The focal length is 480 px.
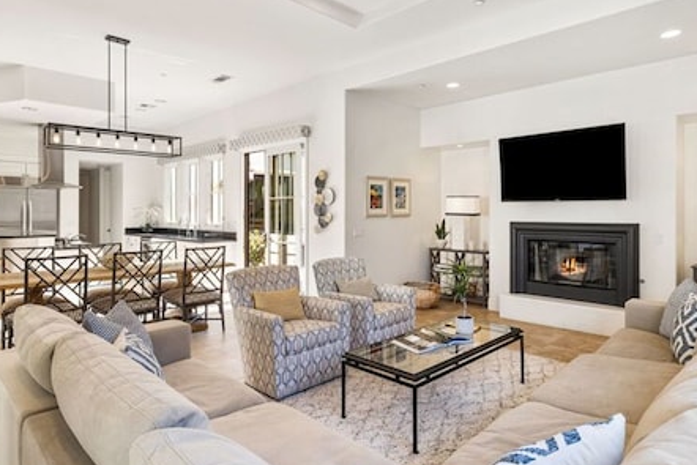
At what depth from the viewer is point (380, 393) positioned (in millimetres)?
3544

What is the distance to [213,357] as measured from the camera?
4497 mm

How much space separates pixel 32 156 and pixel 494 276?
8.59 m

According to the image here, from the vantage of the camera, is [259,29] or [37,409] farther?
[259,29]

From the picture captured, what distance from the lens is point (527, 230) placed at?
231 inches

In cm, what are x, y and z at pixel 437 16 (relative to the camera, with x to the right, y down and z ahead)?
(79, -191, 415)

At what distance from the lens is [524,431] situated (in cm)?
199

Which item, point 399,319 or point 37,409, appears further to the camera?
point 399,319

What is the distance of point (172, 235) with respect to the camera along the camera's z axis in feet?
30.1

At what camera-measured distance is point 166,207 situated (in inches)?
373

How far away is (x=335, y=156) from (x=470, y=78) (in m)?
1.83

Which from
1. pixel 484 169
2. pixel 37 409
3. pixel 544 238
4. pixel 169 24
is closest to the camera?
pixel 37 409

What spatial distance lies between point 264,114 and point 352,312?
397cm

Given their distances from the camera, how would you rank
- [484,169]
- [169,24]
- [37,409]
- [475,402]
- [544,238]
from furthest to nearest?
[484,169] > [544,238] > [169,24] > [475,402] > [37,409]

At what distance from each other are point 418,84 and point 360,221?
70.7 inches

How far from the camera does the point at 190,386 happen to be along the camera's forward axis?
248 cm

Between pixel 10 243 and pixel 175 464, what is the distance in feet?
24.2

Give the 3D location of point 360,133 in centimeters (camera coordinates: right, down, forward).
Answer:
(15, -125, 596)

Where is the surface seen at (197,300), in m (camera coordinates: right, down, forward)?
(-1.61, 0.72, 5.19)

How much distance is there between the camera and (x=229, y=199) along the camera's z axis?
7656mm

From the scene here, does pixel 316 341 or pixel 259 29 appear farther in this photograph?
pixel 259 29

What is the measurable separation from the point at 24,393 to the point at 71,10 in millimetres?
3512

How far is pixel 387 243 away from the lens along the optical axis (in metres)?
6.42
